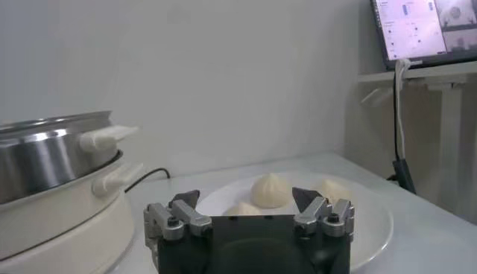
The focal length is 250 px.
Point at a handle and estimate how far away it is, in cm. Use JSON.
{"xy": [98, 140], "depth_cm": 31.2}
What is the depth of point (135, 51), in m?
0.64
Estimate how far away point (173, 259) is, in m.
0.13
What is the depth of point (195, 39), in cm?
64.8
